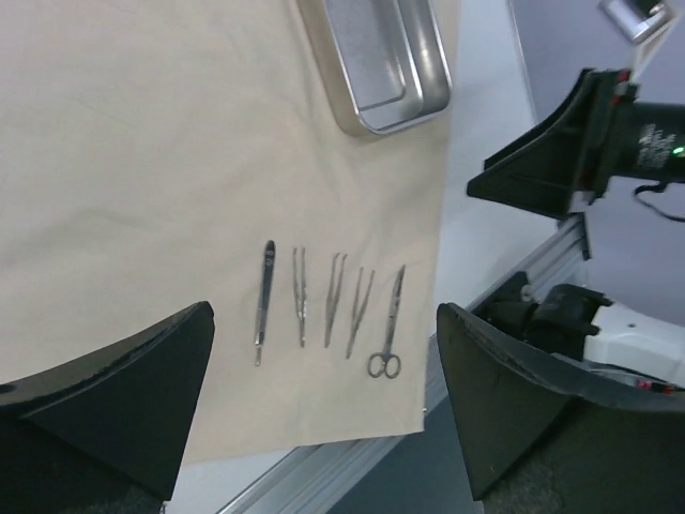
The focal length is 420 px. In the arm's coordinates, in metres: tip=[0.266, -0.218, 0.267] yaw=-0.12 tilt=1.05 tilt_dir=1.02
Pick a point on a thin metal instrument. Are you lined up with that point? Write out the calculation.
Thin metal instrument: at (270, 251)
Going straight down, the gripper lands at: (162, 285)
Gap right in the picture ≈ 0.098 m
Gap up in the picture ≈ 0.032 m
Picture right, in the arm's axes = (cos(yaw), sin(yaw)) = (cos(-0.12), sin(-0.12)) = (0.993, -0.120)
Picture up, in the arm's axes = (-sin(yaw), cos(yaw)) = (0.120, 0.993)
Move = gap right * picture right + gap up * picture up = 0.098 * (0.993, -0.120) + 0.032 * (0.120, 0.993) = (0.101, 0.020) m
Goal = tip + move = (0.266, -0.218) + (0.101, 0.020) = (0.367, -0.198) m
Distance to move = sqrt(0.101^2 + 0.020^2) = 0.103 m
Lined up (within 0.02 m)? 0.103 >= 0.02, so no
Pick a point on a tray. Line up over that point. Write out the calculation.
Tray: at (379, 54)
Going straight down, the gripper lands at: (162, 285)
Gap right in the picture ≈ 0.232 m
Gap up in the picture ≈ 0.266 m
Picture right, in the arm's axes = (cos(yaw), sin(yaw)) = (cos(-0.12), sin(-0.12)) = (0.993, -0.120)
Picture up, in the arm's axes = (-sin(yaw), cos(yaw)) = (0.120, 0.993)
Move = gap right * picture right + gap up * picture up = 0.232 * (0.993, -0.120) + 0.266 * (0.120, 0.993) = (0.262, 0.236) m
Goal = tip + move = (0.266, -0.218) + (0.262, 0.236) = (0.528, 0.018) m
Distance to move = sqrt(0.262^2 + 0.236^2) = 0.353 m
Lined up before moving (within 0.02 m)? 0.353 >= 0.02, so no
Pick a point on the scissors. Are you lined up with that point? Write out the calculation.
Scissors: at (389, 366)
Going straight down, the gripper lands at: (162, 285)
Gap right in the picture ≈ 0.258 m
Gap up in the picture ≈ -0.100 m
Picture right, in the arm's axes = (cos(yaw), sin(yaw)) = (cos(-0.12), sin(-0.12)) = (0.993, -0.120)
Picture up, in the arm's axes = (-sin(yaw), cos(yaw)) = (0.120, 0.993)
Move = gap right * picture right + gap up * picture up = 0.258 * (0.993, -0.120) + (-0.100) * (0.120, 0.993) = (0.244, -0.130) m
Goal = tip + move = (0.266, -0.218) + (0.244, -0.130) = (0.510, -0.348) m
Distance to move = sqrt(0.244^2 + (-0.130)^2) = 0.276 m
Lined up (within 0.02 m)? 0.276 >= 0.02, so no
